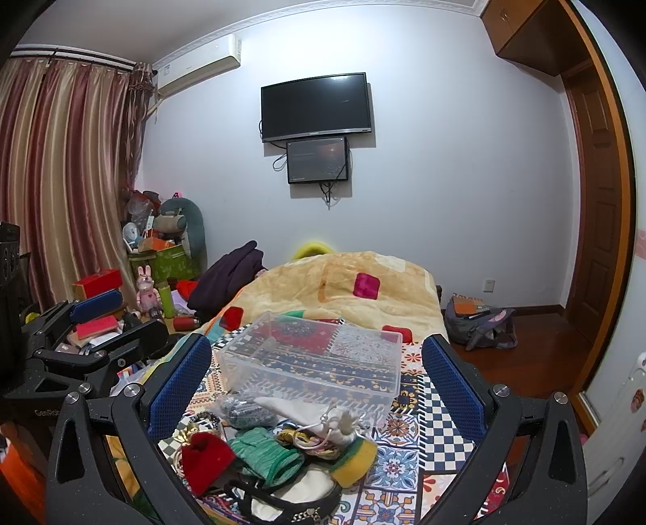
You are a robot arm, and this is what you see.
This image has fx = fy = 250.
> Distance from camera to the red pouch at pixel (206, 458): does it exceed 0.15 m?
yes
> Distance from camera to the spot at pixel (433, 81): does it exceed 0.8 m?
yes
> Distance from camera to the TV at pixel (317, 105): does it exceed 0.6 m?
yes
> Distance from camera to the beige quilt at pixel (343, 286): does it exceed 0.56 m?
yes
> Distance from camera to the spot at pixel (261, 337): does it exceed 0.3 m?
yes
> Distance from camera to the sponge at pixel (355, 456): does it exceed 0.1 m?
yes
